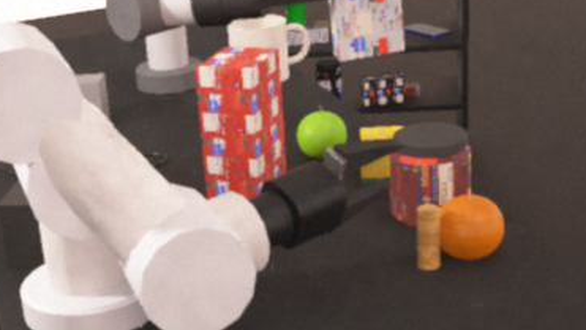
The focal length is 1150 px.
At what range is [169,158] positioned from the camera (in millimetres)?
1516

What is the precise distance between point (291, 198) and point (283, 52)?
2.483ft

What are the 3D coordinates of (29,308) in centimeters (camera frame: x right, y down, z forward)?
(-25.1, 13.6, 107.1)

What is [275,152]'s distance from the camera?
1352 mm

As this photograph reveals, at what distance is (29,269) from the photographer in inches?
47.93

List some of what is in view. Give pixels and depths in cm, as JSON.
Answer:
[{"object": "cylinder", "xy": [428, 237], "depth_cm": 115.2}, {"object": "jar", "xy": [428, 168], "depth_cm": 123.0}]

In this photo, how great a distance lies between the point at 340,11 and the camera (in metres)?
1.464

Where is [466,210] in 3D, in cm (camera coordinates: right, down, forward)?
(16.9, 4.6, 115.5)

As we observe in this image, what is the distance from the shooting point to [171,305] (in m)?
0.982

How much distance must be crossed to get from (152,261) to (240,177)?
1.191 ft

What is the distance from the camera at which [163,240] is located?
0.966 metres

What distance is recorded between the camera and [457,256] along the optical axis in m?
1.170

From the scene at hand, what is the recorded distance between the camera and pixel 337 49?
1.494 metres
